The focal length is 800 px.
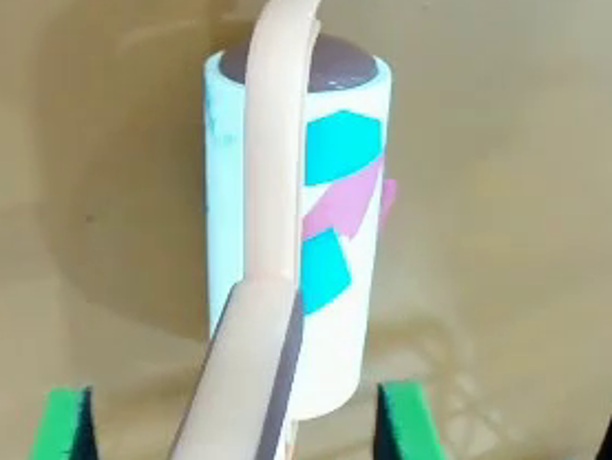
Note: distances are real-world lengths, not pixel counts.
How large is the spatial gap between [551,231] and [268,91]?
0.19 metres

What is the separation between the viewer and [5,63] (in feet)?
0.62

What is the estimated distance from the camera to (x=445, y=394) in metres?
0.33

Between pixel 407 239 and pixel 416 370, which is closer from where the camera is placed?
pixel 407 239

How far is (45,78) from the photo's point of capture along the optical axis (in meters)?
0.20

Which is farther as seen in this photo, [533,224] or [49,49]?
[533,224]

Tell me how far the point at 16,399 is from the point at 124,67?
0.11 m

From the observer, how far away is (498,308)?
31.9cm

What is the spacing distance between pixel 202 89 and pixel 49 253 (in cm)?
6.4

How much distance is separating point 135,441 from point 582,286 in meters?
0.20

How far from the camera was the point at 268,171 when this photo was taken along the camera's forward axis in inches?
6.31

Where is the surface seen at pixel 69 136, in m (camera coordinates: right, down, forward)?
(-0.063, -0.025, 0.206)

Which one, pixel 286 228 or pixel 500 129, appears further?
pixel 500 129

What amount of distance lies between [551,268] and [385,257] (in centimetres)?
8.7

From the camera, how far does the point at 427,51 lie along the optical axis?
24.6 centimetres

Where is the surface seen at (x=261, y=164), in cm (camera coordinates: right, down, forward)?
(-0.9, -1.3, 16.0)

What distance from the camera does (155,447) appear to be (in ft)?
0.90

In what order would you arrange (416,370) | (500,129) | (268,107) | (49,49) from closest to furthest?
(268,107) → (49,49) → (500,129) → (416,370)

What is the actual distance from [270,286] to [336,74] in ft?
0.17

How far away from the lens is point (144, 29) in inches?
7.95

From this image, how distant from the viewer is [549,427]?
0.38 meters

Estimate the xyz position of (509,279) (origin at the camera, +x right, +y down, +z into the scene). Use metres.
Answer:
(0.081, 0.020, 0.314)

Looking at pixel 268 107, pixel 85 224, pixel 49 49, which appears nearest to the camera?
pixel 268 107
